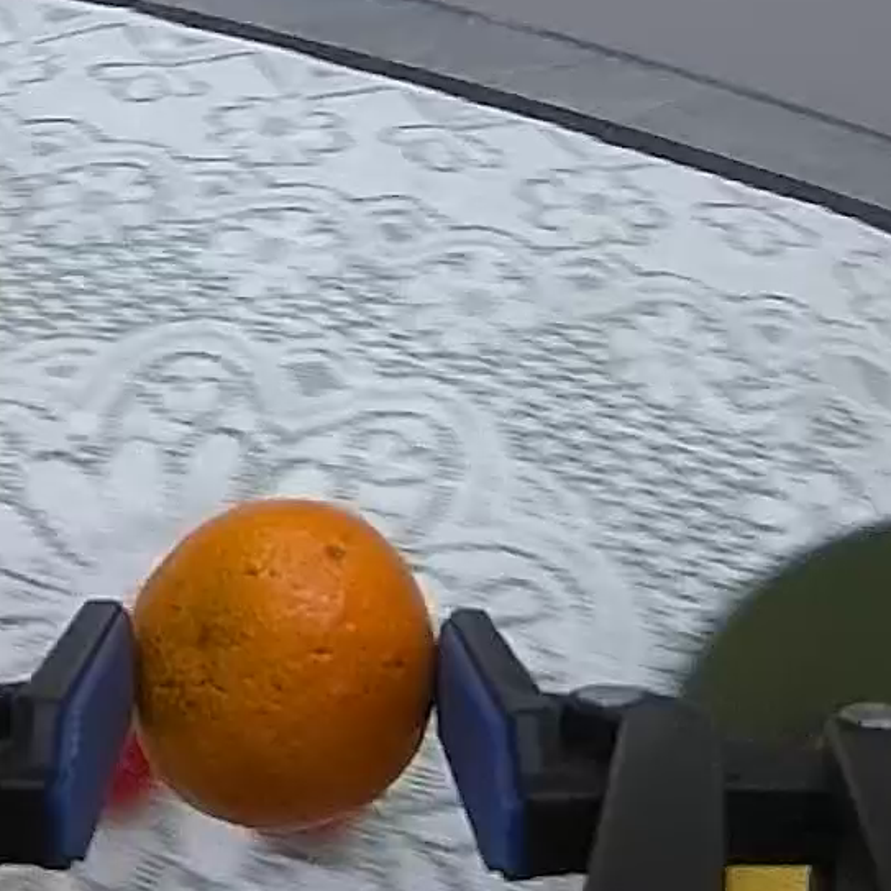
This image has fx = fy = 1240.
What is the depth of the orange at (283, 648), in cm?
15.1
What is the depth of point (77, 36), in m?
0.59
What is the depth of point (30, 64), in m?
0.56
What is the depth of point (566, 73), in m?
1.51
